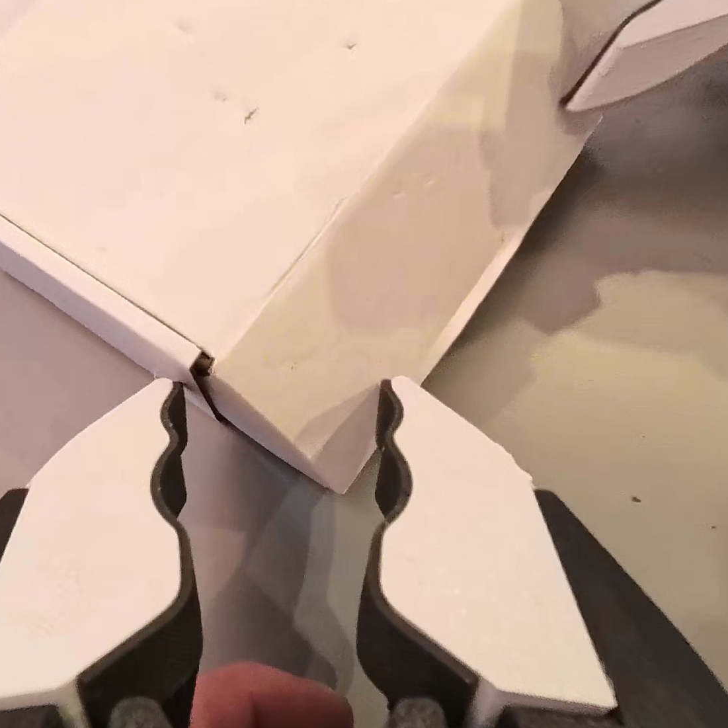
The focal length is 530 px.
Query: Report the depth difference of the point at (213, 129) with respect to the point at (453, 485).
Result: 4.2 cm
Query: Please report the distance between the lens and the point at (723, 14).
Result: 15.3 cm
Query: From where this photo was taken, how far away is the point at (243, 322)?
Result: 11.8 cm
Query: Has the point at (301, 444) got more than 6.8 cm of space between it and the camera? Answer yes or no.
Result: yes
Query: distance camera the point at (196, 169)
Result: 13.0 cm
